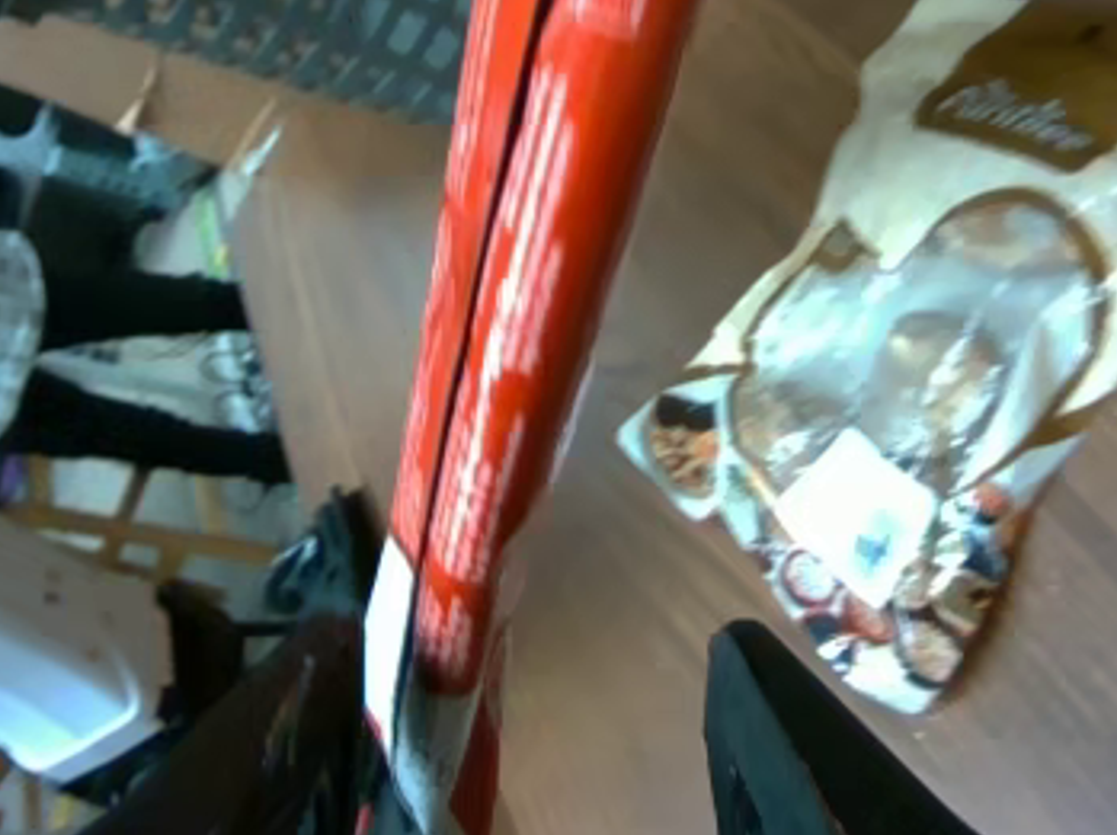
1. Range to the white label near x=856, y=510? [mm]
Looks like 328 mm.
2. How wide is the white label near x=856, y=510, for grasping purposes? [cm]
I'd put it at 4.4 cm.
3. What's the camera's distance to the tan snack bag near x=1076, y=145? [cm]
The camera is 31.3 cm from the tan snack bag near x=1076, y=145.
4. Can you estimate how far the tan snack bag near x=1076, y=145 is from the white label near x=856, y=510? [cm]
Close to 13.0 cm.
